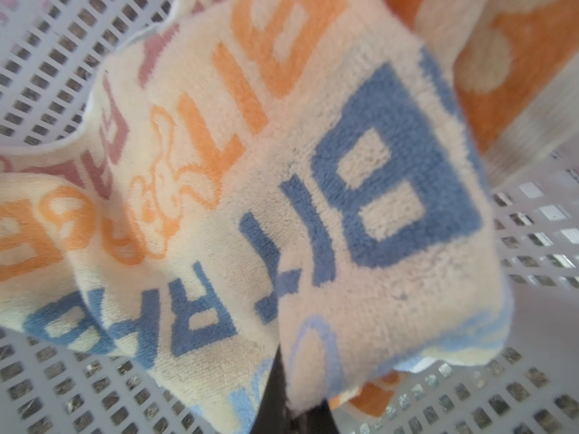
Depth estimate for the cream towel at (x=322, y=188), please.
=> Roughly 7.6 centimetres.
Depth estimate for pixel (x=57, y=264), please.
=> Roughly 13.7 centimetres.
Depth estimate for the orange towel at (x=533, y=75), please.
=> Roughly 6.1 centimetres.
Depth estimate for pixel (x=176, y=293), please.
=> Roughly 14.0 centimetres.
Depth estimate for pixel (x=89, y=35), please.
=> Roughly 16.0 centimetres.
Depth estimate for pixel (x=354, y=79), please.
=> Roughly 6.2 centimetres.
